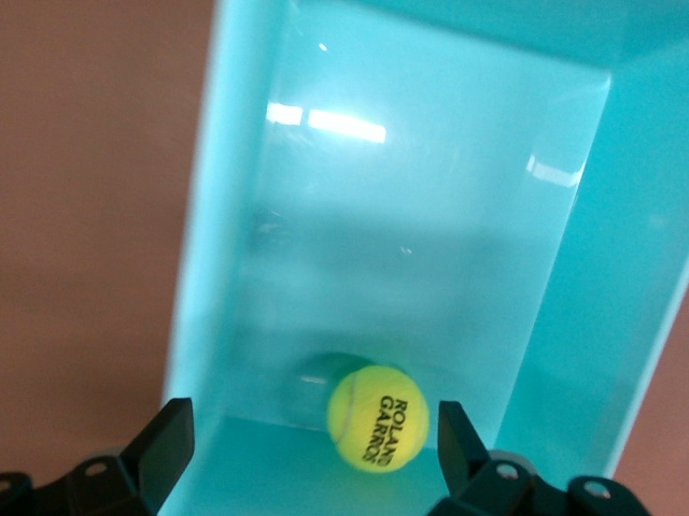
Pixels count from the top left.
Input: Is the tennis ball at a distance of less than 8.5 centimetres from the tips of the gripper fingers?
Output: no
